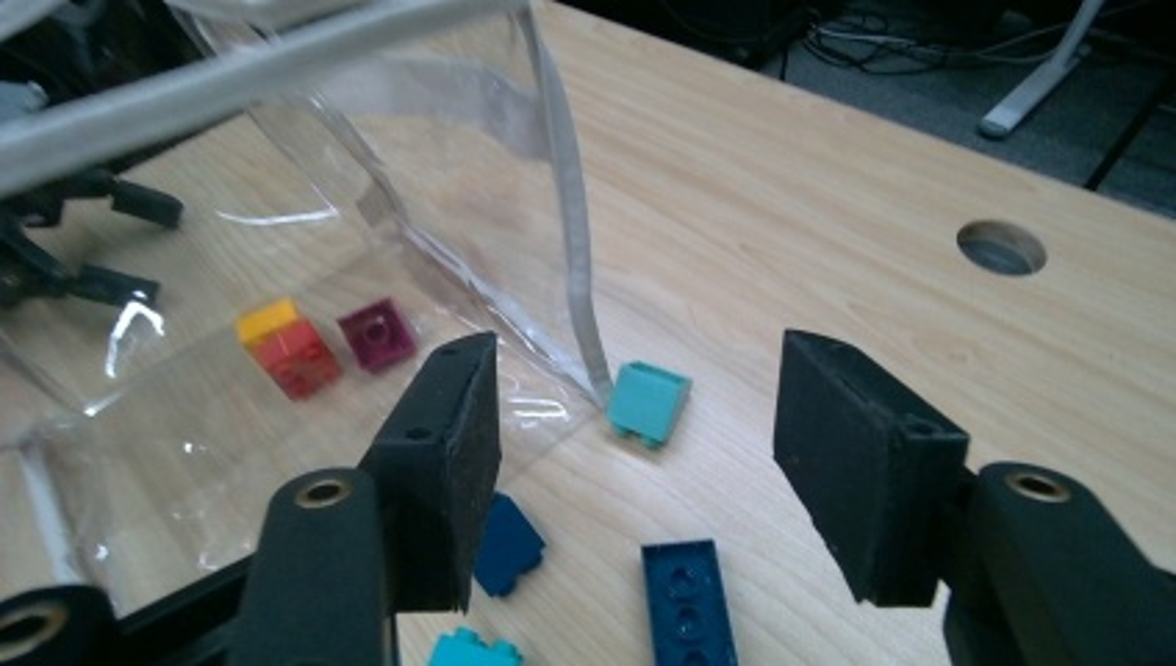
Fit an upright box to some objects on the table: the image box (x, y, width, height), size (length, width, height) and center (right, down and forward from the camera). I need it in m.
1. turquoise toy brick: [607, 361, 84, 89]; [0.043, 0.033, 0.031]; [0.032, 0.032, 0.300] m

